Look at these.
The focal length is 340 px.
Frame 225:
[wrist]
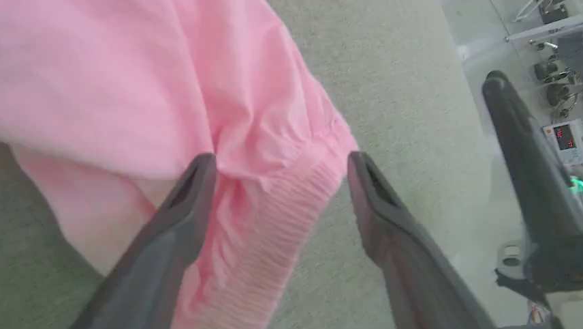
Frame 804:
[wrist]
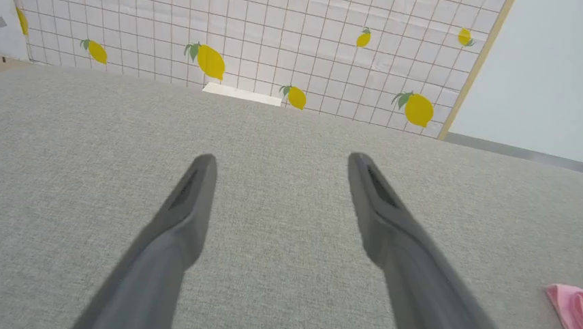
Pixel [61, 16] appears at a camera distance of 78.6 centimetres.
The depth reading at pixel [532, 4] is 84.8 centimetres.
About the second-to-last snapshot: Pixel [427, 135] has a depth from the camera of 33.0 centimetres.
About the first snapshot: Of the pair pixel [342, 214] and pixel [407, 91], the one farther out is pixel [407, 91].
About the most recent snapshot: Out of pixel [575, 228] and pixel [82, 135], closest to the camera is pixel [82, 135].
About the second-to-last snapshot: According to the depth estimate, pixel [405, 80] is 32.9 centimetres from the camera.
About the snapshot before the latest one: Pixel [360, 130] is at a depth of 26.5 centimetres.
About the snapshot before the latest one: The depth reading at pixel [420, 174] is 31.6 centimetres.
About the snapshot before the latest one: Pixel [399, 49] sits 33.9 centimetres from the camera.
